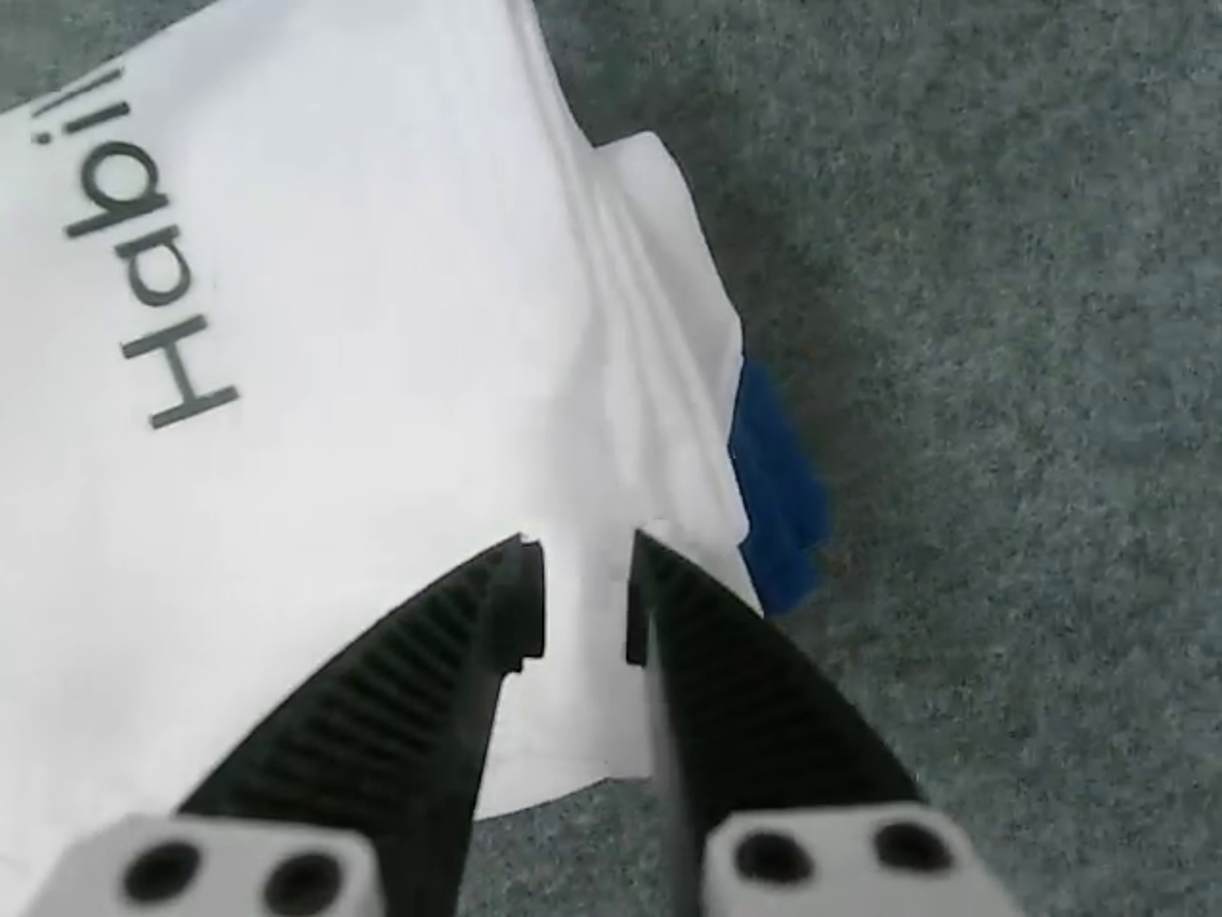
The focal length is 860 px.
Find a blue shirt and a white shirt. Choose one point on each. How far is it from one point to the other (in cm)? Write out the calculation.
Blue shirt: at (774, 488), depth ≈ 19.8 cm
White shirt: at (308, 384), depth ≈ 16.9 cm
Offset across the image ≈ 9.9 cm
Depth offset = 19.8 - 16.9 = 2.9 cm
Total distance = √(offset across the image² + depth offset²) = √(9.9² + 2.9²) = 10.3 cm
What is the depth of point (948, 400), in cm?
21.2
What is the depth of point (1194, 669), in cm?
22.3
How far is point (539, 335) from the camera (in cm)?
16.2
